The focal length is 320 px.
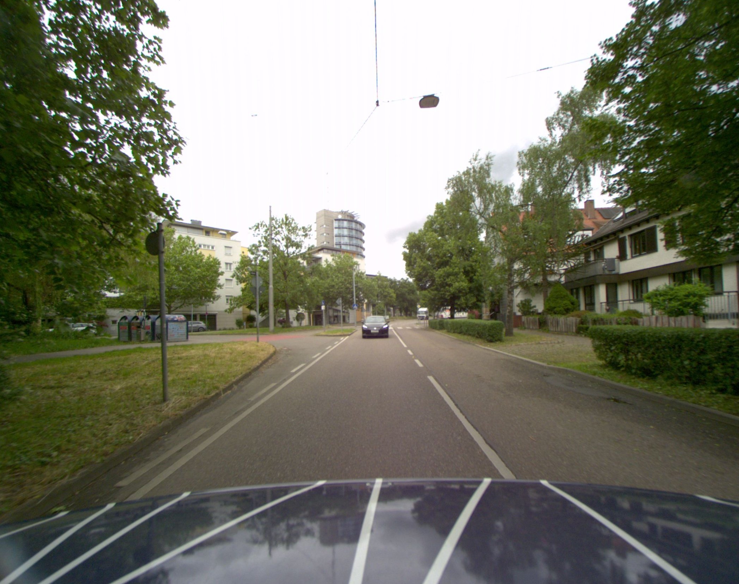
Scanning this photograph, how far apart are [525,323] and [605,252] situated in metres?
7.26

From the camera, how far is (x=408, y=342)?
1887 centimetres

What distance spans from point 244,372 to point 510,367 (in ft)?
25.4

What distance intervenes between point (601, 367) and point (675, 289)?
38.0ft

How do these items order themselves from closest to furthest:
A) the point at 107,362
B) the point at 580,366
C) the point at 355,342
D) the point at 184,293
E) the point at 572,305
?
the point at 580,366 → the point at 107,362 → the point at 355,342 → the point at 572,305 → the point at 184,293

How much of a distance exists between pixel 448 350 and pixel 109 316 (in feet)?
174

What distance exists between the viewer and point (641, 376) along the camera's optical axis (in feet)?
20.6

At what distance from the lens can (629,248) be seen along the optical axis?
65.7 feet

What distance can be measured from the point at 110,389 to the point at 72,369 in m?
4.40

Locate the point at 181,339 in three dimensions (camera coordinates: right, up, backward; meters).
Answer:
(-11.59, -2.96, -20.02)

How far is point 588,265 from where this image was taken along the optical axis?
2208 cm

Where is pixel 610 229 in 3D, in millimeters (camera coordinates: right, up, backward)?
(17313, 4377, -22840)

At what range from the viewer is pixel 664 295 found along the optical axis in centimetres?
1499

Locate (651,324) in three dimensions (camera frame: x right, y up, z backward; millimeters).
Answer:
(12546, -1471, -13785)

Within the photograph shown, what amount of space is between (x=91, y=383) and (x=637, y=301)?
86.3 ft

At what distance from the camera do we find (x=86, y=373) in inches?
353

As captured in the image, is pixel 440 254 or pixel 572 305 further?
pixel 440 254

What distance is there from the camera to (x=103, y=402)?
5.97 meters

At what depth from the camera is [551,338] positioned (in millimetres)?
16905

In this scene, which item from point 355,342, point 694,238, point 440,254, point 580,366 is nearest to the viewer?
point 694,238

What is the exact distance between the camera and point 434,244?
28.9 metres

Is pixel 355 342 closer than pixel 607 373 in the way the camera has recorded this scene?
No

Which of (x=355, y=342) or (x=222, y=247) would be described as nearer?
(x=355, y=342)
